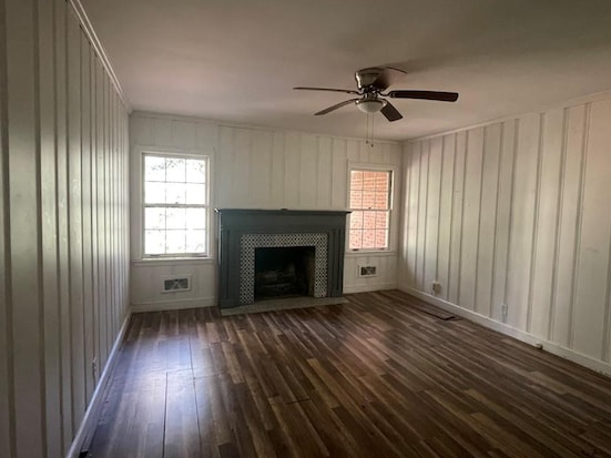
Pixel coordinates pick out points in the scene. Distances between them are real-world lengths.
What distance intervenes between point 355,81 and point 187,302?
3552mm

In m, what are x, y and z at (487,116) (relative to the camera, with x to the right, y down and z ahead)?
(2.18, -1.34, 3.87)

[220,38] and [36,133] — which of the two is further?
[220,38]

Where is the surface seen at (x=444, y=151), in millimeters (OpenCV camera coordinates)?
(2059, -1148, 4824)

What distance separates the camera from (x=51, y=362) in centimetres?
156

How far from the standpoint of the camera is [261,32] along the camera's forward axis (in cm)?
209

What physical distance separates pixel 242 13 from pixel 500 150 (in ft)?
11.3

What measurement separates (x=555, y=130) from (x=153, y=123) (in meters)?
4.66

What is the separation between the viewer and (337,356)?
3.27 metres

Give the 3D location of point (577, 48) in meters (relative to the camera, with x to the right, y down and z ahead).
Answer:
(1.81, -1.20, 2.12)

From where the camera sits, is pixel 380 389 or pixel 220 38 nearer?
pixel 220 38

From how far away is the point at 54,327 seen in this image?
5.25 ft

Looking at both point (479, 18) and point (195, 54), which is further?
point (195, 54)

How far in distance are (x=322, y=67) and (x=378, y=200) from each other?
3.45 metres

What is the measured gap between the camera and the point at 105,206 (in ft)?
8.83

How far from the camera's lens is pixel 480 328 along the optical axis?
160 inches

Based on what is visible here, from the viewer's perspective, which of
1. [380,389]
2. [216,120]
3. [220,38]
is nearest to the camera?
[220,38]

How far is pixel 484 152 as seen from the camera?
417 centimetres

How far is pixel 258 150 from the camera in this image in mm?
4872

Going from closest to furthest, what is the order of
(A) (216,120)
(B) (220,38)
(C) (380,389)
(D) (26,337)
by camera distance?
(D) (26,337) → (B) (220,38) → (C) (380,389) → (A) (216,120)

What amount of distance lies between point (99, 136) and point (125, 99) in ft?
4.84

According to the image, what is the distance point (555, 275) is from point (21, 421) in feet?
13.9

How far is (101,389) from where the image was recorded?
8.26 ft
